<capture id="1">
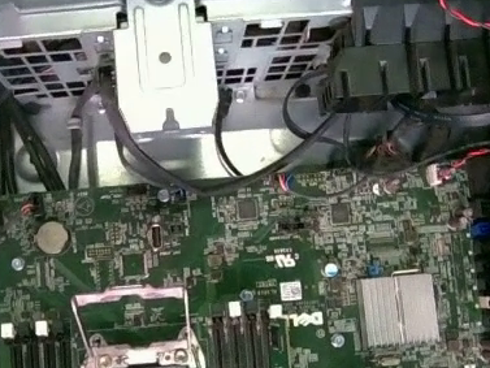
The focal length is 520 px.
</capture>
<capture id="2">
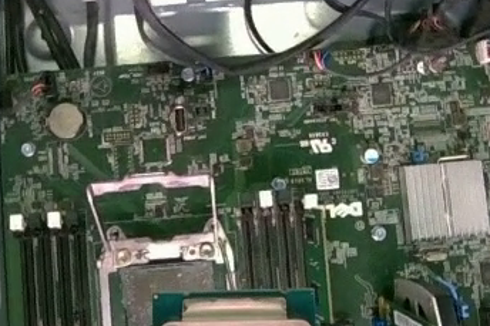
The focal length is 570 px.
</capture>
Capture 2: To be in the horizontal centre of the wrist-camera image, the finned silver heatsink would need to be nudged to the left.
